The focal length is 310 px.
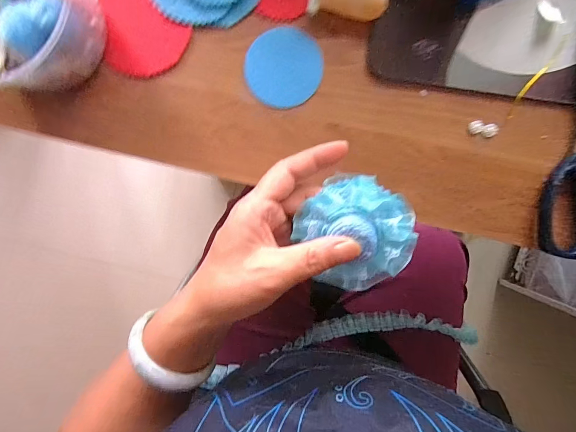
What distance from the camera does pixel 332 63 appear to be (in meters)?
0.24

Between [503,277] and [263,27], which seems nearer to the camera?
[263,27]

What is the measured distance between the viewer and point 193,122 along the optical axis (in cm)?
24.2

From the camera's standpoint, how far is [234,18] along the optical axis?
23.5 cm

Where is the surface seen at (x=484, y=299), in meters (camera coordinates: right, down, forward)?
(0.616, 0.261, 0.976)

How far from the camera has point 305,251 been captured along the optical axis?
19.0cm

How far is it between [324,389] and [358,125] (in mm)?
206

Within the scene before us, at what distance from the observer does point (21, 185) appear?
1.01 m

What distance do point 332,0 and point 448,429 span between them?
0.30m

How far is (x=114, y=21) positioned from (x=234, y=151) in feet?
0.42

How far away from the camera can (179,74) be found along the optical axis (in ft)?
0.79

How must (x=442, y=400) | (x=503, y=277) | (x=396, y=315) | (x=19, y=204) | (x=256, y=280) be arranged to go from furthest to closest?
(x=19, y=204)
(x=503, y=277)
(x=396, y=315)
(x=442, y=400)
(x=256, y=280)

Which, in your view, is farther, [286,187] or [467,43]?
[467,43]

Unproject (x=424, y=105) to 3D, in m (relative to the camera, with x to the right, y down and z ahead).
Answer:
(0.105, -0.085, 0.239)

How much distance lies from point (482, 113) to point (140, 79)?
0.27 m

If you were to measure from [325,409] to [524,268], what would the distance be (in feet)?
3.04

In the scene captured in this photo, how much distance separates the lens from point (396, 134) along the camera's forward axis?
0.24 metres

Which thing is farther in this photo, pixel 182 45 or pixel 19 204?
pixel 19 204

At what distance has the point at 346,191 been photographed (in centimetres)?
20.6

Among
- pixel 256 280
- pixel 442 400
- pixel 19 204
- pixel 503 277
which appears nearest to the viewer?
pixel 256 280

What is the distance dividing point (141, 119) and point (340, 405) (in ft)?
0.87

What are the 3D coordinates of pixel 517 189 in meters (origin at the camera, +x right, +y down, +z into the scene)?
(0.180, -0.021, 0.244)

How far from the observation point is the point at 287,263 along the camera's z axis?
18.8 cm
